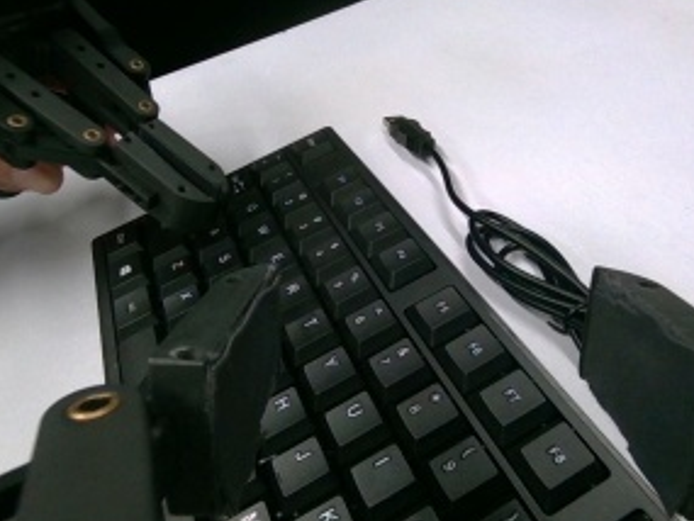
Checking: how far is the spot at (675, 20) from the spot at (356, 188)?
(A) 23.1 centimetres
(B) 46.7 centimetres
A
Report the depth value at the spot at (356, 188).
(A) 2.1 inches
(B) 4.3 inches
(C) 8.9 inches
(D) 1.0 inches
C
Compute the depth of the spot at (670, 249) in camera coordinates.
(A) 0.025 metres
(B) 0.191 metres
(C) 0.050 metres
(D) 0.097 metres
B
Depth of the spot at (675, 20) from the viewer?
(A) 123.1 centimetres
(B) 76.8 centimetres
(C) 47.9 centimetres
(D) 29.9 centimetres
D
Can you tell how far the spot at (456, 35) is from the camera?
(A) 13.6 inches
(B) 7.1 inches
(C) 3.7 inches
A
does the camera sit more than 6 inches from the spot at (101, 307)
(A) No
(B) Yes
B
